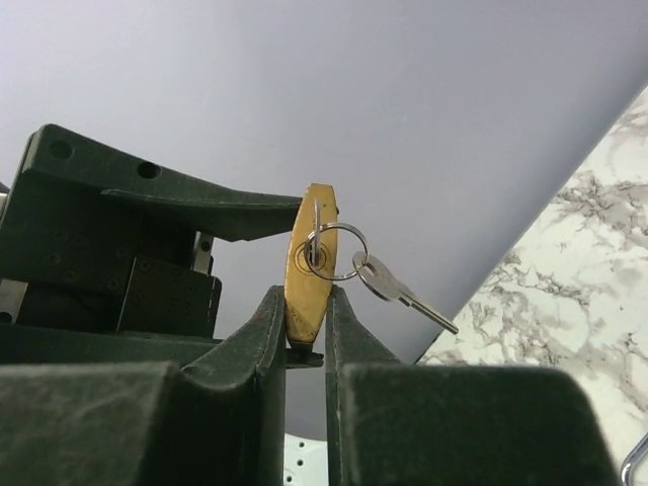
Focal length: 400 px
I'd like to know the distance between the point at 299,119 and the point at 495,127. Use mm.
The point at 495,127 lies at a distance from the point at 299,119 of about 309 millimetres.

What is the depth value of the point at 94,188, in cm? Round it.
The camera sees the point at 94,188 at a depth of 16 centimetres.

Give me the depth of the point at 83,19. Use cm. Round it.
The depth of the point at 83,19 is 53 centimetres.

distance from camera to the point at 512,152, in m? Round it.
The point at 512,152 has a depth from the camera of 0.64 metres.

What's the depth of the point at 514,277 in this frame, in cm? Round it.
The camera is separated from the point at 514,277 by 58 centimetres.

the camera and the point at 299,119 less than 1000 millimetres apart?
yes

